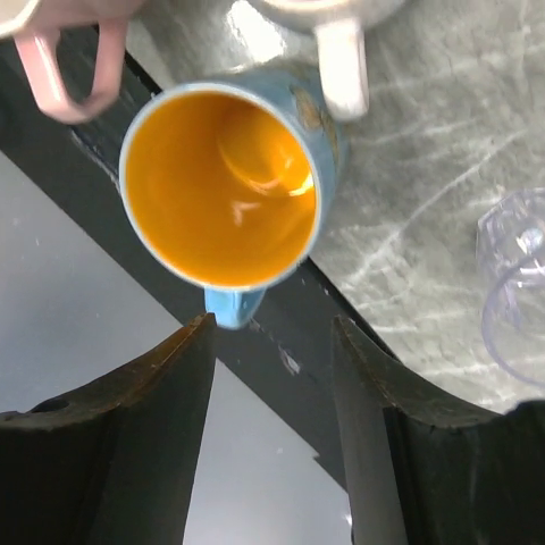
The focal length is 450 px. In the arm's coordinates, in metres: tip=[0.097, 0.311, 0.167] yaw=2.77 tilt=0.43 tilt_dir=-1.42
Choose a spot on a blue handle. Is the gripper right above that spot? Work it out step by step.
Blue handle: pixel (234, 309)
Going straight down, the gripper lands at: (296, 269)
Gap right in the picture ≈ -0.035 m
Gap up in the picture ≈ -0.035 m
Picture right, in the arm's axes = (cos(yaw), sin(yaw)) = (cos(2.77), sin(2.77)) = (-0.932, 0.363)
Picture up, in the arm's axes = (-sin(yaw), cos(yaw)) = (-0.363, -0.932)
Move = gap right × picture right + gap up × picture up = -0.035 × (-0.932, 0.363) + (-0.035) × (-0.363, -0.932) = (0.045, 0.020) m
Target = tip + move = (0.097, 0.311) + (0.045, 0.020) = (0.142, 0.331) m
Length of the move = √(0.045² + 0.020²) = 0.049 m
Lined up (within 0.02 m)? 0.049 ≥ 0.02, so no
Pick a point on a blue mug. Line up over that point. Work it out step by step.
Blue mug: pixel (231, 159)
Going straight down, the gripper lands at: (296, 269)
Gap right in the picture ≈ -0.056 m
Gap up in the picture ≈ 0.021 m
Picture right, in the arm's axes = (cos(yaw), sin(yaw)) = (cos(2.77), sin(2.77)) = (-0.932, 0.363)
Picture up, in the arm's axes = (-sin(yaw), cos(yaw)) = (-0.363, -0.932)
Move = gap right × picture right + gap up × picture up = -0.056 × (-0.932, 0.363) + 0.021 × (-0.363, -0.932) = (0.045, -0.040) m
Target = tip + move = (0.097, 0.311) + (0.045, -0.040) = (0.142, 0.271) m
Length of the move = √(0.045² + (-0.040)²) = 0.060 m
Lined up before moving (within 0.02 m)? 0.060 ≥ 0.02, so no
